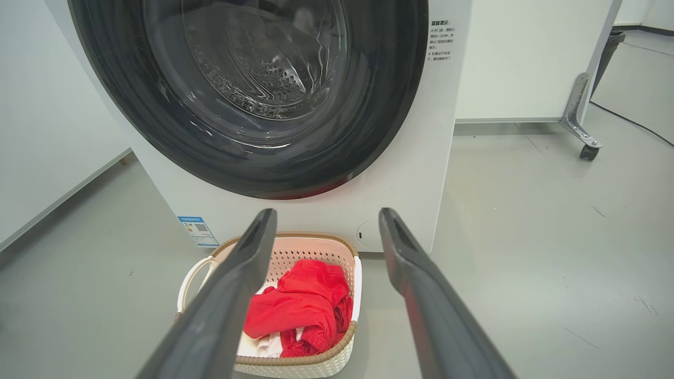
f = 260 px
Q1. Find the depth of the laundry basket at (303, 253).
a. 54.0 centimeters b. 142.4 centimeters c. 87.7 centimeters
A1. a. 54.0 centimeters

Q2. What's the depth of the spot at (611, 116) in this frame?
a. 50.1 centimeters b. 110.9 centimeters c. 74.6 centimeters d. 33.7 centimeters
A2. b. 110.9 centimeters

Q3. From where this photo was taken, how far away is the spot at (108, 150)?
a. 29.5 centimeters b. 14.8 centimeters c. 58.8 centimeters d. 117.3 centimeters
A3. d. 117.3 centimeters

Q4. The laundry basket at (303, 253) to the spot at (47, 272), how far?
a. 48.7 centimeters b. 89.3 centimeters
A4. b. 89.3 centimeters

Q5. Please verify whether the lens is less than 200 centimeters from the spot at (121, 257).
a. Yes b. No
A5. a. Yes

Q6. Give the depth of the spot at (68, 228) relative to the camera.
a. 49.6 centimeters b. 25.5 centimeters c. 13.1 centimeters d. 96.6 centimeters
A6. d. 96.6 centimeters

